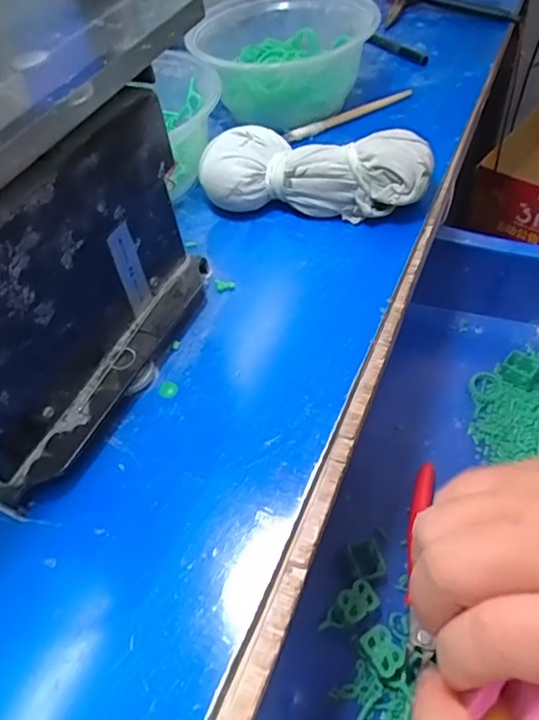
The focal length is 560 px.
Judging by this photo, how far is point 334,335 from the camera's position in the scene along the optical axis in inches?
11.31

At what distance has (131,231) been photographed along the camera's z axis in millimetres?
259

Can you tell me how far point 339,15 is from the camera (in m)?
0.409

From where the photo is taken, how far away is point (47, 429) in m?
0.248

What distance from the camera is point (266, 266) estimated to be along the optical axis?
1.052ft

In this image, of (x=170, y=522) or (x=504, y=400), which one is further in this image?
(x=504, y=400)

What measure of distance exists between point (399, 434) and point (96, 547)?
236 millimetres

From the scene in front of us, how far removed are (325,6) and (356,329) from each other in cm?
28.5

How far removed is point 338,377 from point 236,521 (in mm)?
83

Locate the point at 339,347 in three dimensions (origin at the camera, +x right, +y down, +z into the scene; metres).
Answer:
(0.035, -0.007, 0.281)

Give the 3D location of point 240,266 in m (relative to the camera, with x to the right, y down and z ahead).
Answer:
(-0.017, -0.055, 0.322)

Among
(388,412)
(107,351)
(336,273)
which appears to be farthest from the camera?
(388,412)

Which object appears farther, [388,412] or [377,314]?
[388,412]

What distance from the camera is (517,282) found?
0.422 meters

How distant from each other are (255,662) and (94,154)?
0.654 ft

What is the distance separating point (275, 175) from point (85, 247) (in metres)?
0.143

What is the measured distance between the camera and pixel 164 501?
23.9 cm

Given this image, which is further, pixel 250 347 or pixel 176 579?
pixel 250 347

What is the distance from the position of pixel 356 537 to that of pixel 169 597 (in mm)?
177

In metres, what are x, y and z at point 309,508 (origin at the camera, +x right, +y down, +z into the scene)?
(0.017, 0.061, 0.235)

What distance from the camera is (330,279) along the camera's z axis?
0.310 metres

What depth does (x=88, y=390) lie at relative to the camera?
26.0 centimetres

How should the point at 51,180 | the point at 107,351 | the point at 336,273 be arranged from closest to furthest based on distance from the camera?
the point at 51,180, the point at 107,351, the point at 336,273
